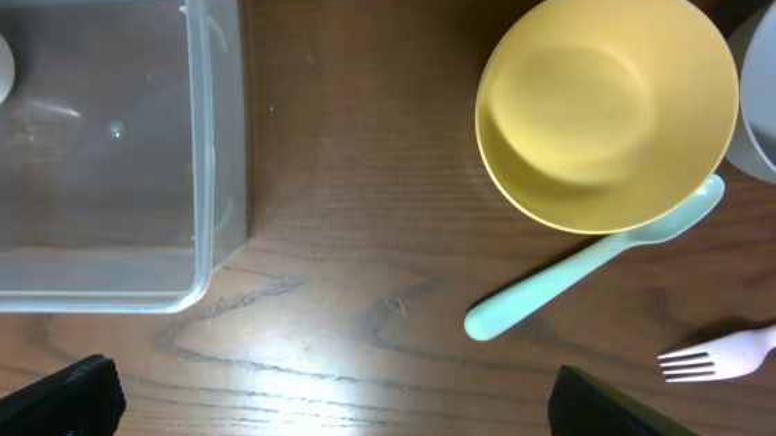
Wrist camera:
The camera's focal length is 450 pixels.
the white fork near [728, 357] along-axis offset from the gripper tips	5.3 in.
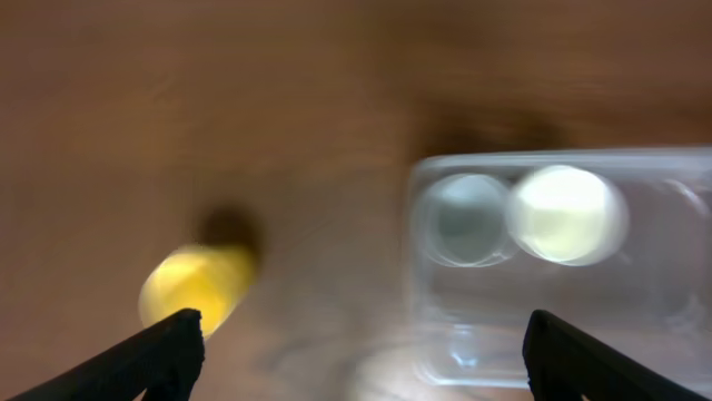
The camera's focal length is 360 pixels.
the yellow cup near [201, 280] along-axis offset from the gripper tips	7.3 in.
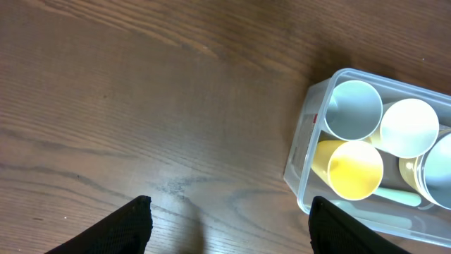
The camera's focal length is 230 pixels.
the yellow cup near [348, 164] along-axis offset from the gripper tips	7.7 in.
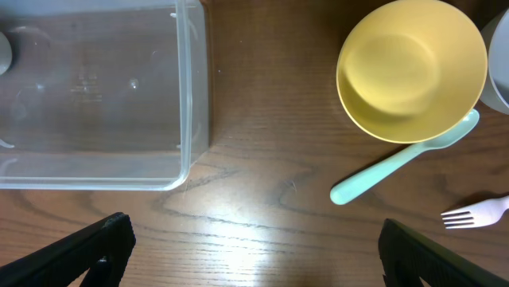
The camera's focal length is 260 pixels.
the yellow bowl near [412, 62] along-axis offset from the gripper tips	7.6 in.
